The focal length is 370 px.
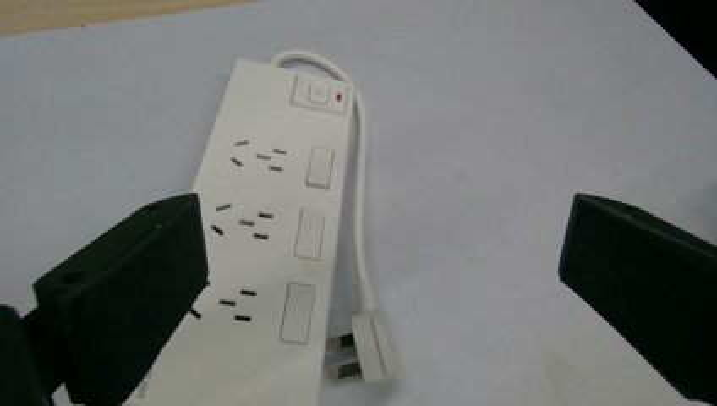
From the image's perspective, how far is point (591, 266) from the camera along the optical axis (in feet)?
0.28

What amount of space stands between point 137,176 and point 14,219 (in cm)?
6.4

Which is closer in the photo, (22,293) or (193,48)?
(22,293)

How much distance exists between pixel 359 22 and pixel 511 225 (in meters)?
0.22

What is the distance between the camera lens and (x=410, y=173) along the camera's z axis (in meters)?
0.27

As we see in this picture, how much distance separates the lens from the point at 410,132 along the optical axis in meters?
0.29

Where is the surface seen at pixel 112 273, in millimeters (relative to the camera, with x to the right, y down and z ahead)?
(-41, 12, 60)

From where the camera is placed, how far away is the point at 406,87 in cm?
30.7

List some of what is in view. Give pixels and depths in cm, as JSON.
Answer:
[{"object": "plug", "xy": [367, 351], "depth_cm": 18.0}, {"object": "white power strip", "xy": [262, 246], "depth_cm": 20.0}]

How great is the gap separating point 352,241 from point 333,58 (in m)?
0.17

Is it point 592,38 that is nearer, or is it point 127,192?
point 127,192

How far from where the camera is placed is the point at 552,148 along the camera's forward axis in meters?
0.32

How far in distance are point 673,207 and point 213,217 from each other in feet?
1.23

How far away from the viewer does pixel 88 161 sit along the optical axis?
0.736 ft

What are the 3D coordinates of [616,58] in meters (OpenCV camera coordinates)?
(0.282, -0.159, 0.398)

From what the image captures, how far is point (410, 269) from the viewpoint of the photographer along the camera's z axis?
236mm

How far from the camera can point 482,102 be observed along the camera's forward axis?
319mm

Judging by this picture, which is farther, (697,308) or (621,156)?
(621,156)
